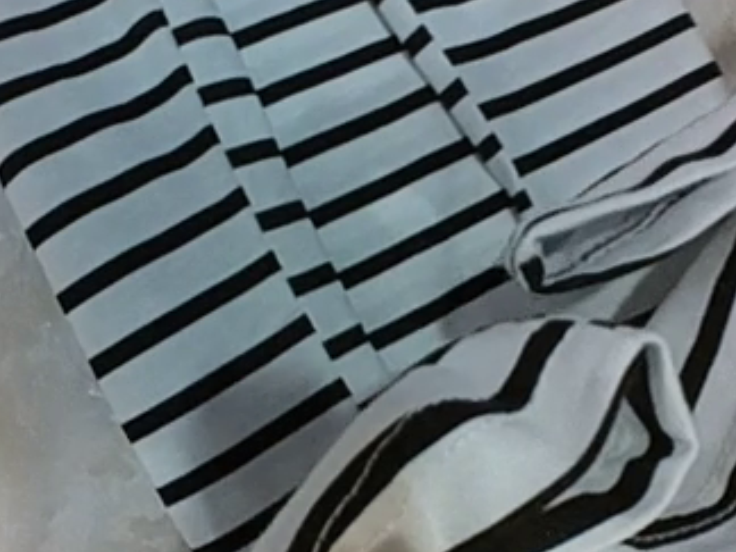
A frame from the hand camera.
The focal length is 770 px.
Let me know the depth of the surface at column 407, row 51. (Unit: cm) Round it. Roughly 22cm.
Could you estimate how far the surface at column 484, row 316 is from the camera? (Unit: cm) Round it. Looks like 22cm.
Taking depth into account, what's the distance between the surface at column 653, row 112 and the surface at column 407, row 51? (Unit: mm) approx 82mm
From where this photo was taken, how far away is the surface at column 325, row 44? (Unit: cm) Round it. Maybe 22cm.
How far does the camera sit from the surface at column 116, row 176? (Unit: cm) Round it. Roughly 19cm from the viewpoint.
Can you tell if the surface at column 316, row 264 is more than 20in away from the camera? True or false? false
